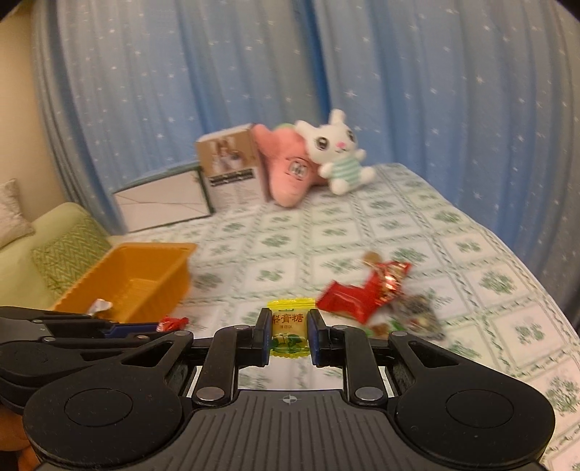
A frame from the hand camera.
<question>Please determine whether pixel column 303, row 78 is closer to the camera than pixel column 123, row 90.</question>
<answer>yes</answer>
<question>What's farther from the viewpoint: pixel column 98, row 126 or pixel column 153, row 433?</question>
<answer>pixel column 98, row 126</answer>
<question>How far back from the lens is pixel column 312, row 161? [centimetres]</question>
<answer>57.5</answer>
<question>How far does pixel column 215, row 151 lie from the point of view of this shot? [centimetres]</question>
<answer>57.9</answer>
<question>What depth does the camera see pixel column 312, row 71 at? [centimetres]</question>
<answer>63.3</answer>
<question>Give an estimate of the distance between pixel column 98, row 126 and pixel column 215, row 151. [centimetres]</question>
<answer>96.9</answer>
